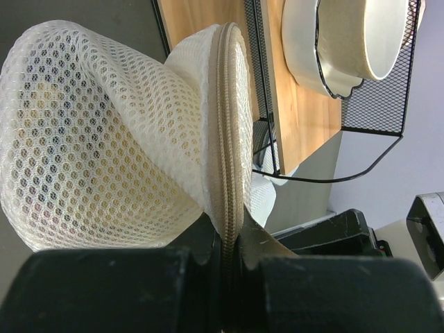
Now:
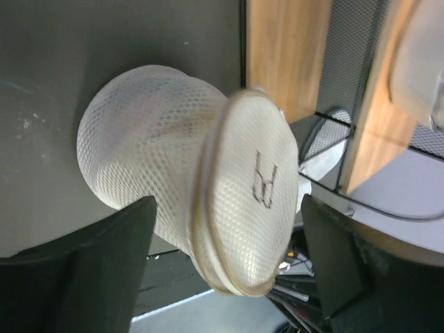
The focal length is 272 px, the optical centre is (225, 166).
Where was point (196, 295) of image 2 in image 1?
hidden
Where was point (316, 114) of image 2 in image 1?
[259, 120]
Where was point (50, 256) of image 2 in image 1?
on the gripper
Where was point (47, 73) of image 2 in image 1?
out of view
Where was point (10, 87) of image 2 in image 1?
out of view
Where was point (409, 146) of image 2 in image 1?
[341, 127]
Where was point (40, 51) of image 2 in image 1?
out of view
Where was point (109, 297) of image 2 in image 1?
on the gripper
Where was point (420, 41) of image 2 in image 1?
[294, 27]
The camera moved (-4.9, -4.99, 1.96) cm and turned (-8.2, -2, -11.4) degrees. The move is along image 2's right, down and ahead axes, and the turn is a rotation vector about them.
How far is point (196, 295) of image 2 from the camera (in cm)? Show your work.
In image 1: hidden, so can't triangulate
Depth by eye ≈ 50.9 cm
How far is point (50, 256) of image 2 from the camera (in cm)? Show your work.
In image 1: it moves with the camera, so can't triangulate
Depth by eye ≈ 6.7 cm
